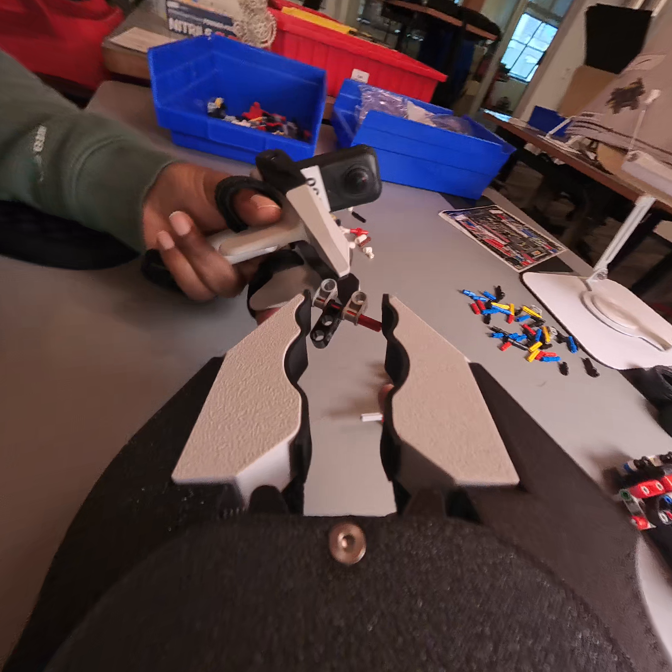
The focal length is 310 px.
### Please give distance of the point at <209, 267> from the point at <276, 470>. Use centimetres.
~16.9 centimetres

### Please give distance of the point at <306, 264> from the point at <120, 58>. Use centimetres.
~65.4 centimetres

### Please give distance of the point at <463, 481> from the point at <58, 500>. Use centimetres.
~19.2 centimetres

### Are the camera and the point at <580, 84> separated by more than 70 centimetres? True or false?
True.

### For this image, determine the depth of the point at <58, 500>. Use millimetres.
Estimated at 159 millimetres.

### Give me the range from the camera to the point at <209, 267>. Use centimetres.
20.6 centimetres from the camera.

